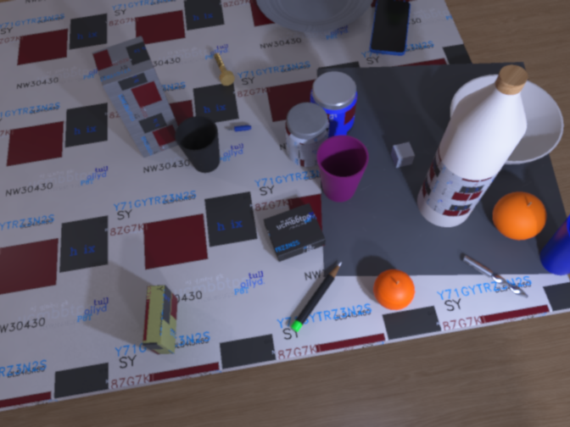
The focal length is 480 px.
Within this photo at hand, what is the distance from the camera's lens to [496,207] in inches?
30.04

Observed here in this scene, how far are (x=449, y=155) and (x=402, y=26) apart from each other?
455mm

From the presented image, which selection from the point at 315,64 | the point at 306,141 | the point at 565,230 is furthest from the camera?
the point at 315,64

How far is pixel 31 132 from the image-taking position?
92.5 cm

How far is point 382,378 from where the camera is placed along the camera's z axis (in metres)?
1.506

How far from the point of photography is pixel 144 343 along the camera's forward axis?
664 mm

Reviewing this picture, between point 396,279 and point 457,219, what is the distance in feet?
0.518

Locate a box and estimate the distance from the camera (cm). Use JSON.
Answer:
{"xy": [294, 232], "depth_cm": 77.9}

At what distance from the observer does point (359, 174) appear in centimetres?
73.9

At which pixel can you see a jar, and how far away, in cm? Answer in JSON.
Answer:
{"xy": [305, 133], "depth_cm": 77.4}

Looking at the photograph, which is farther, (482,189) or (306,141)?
(306,141)

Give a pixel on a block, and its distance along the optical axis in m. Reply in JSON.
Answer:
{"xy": [402, 154], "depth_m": 0.830}

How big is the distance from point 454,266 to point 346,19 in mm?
550

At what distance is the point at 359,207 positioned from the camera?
32.38 inches

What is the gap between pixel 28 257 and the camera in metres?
0.810

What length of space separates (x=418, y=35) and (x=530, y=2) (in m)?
1.555

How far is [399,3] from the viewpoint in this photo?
3.332 feet

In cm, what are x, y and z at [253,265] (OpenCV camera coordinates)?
(-5.2, 8.5, 78.5)

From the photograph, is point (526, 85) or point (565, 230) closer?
point (565, 230)

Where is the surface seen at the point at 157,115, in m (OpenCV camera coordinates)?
(-0.214, -0.164, 0.807)
